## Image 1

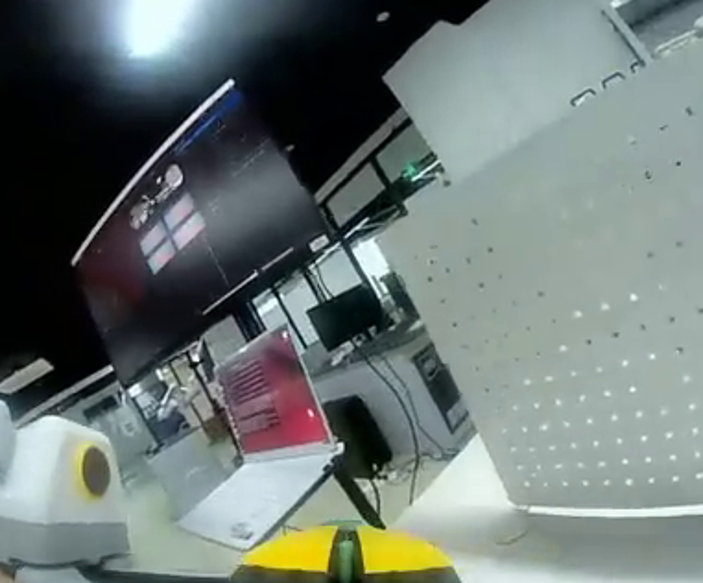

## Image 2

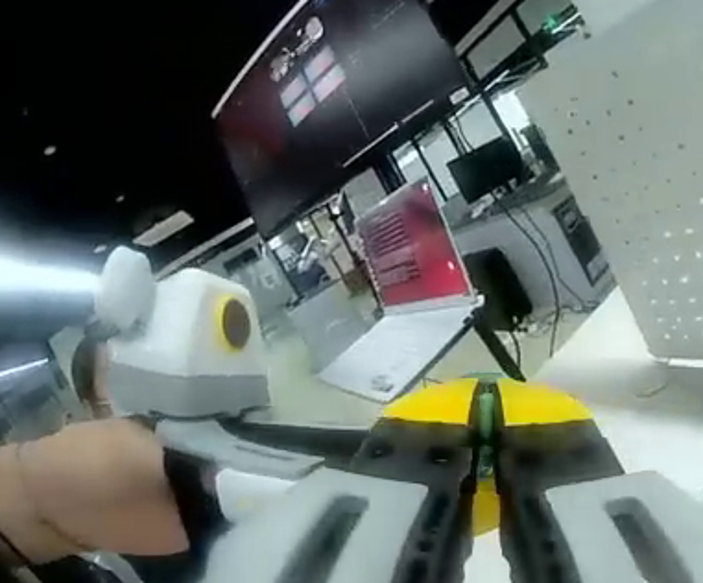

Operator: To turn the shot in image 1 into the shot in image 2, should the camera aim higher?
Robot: no
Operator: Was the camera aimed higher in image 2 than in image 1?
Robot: no
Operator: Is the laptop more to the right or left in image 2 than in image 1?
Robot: right
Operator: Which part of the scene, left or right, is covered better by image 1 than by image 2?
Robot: right
